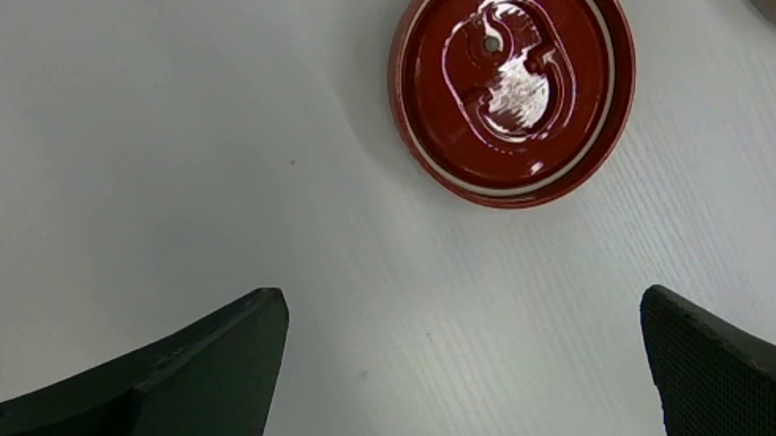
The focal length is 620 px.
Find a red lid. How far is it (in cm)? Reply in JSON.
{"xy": [512, 73], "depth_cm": 28.3}
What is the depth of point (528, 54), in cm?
28.3
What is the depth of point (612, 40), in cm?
28.8
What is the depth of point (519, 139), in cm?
28.9
